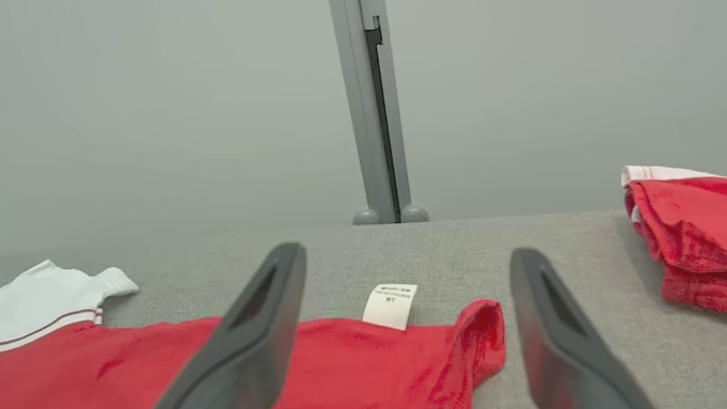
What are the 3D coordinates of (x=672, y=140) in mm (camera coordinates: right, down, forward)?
(403, -86, 649)

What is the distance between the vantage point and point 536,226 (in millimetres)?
419

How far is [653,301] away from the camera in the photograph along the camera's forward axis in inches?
11.51

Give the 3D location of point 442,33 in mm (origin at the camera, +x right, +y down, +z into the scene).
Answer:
(99, -215, 656)

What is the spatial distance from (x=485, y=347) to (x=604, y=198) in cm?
51.9

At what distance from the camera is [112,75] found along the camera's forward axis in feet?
2.527

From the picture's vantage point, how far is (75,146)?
833 mm

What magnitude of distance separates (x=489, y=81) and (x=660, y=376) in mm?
493

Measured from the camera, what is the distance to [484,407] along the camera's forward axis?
24.3cm

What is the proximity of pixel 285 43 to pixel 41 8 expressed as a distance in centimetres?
34.2

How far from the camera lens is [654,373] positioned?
0.800 feet

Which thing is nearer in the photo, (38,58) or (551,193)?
(551,193)

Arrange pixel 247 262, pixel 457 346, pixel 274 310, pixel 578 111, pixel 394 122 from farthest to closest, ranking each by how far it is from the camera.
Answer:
pixel 394 122 > pixel 578 111 > pixel 247 262 > pixel 457 346 > pixel 274 310

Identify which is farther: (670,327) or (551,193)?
(551,193)

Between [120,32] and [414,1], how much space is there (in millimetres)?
401

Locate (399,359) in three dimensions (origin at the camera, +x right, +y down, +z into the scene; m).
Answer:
(0.019, 0.084, 0.278)

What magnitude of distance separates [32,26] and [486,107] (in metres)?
0.634

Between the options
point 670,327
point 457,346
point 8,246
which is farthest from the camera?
point 8,246

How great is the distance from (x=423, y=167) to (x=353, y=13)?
22.1 cm

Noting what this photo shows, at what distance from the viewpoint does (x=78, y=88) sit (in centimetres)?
78.9

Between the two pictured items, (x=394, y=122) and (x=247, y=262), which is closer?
(x=247, y=262)

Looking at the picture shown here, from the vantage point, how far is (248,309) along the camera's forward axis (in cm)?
8.9

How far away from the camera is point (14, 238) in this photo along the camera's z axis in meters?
0.936
